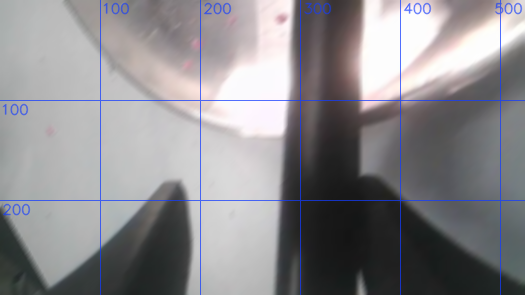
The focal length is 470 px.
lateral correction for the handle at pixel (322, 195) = Right
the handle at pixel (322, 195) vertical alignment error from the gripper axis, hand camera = 0.022 meters up
